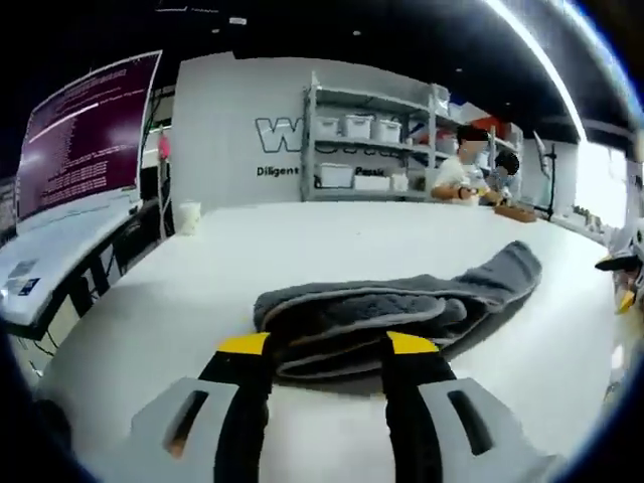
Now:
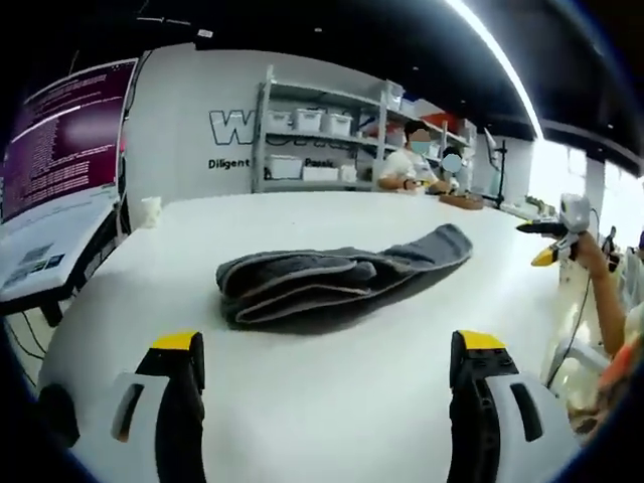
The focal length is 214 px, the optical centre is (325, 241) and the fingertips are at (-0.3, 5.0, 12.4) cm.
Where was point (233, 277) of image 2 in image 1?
[280, 317]
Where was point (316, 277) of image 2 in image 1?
[399, 326]
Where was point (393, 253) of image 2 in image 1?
[470, 280]
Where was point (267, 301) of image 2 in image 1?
[325, 354]
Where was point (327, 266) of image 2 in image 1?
[411, 310]
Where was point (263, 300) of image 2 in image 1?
[319, 352]
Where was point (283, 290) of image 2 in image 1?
[351, 342]
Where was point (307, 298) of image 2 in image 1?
[380, 352]
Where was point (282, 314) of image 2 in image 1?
[343, 372]
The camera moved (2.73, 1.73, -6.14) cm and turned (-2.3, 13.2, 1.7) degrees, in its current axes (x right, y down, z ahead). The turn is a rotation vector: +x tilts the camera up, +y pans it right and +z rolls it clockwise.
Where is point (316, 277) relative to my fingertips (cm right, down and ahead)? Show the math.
Same point in image 1: (399, 326)
Lens distortion: too large to triangulate
Depth by eye ≈ 20.9 cm
Right of the camera = (x − centre x) × depth / focal length = (316 − 325) × 20.9 / 214 = -0.9 cm
Down from the camera = (y − centre y) × depth / focal length = (277 − 241) × 20.9 / 214 = 3.5 cm
Offset = (right, down, depth) − fingertips = (-0.9, 3.5, 20.9) − (-0.3, 5.0, 12.4) = (-0.6, -1.5, 8.5) cm
Would closing now pinch that exact spot? no
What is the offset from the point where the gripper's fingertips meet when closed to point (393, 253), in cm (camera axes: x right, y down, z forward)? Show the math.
Same point in image 1: (470, 280)
Lens distortion: too large to triangulate
Depth by eye ≈ 35.0 cm
Right of the camera ≈ 11.5 cm
Down from the camera ≈ 2.0 cm
Offset = (right, down, depth) − fingertips = (11.5, 2.0, 35.0) − (-0.3, 5.0, 12.4) = (11.8, -3.0, 22.6) cm
Would closing now pinch that exact spot? no
